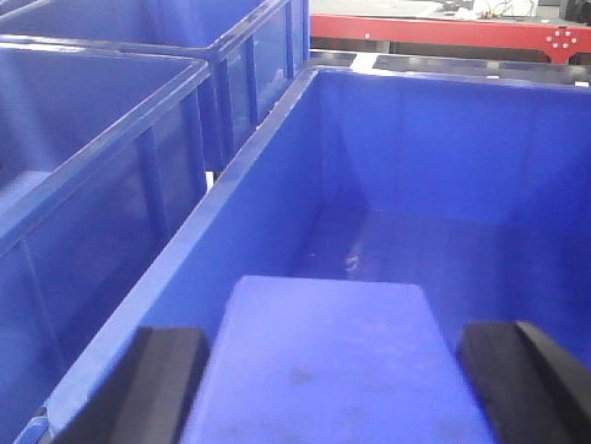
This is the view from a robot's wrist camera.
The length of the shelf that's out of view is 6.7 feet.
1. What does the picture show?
It shows a blurry blue object held up close in front of open blue plastic bins.
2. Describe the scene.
A blurry blue block-like object is close to the camera, between two dark, out-of-focus shapes at the bottom of the view. Behind it is an open blue bin, with more blue bins to the left. A red strip runs along the top right in the background.
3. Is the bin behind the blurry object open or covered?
The bin is open at the top.
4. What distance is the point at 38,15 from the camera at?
897 millimeters.
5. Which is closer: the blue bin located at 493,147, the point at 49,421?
The point at 49,421.
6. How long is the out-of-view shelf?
The out-of-view shelf is 6.7 feet long.
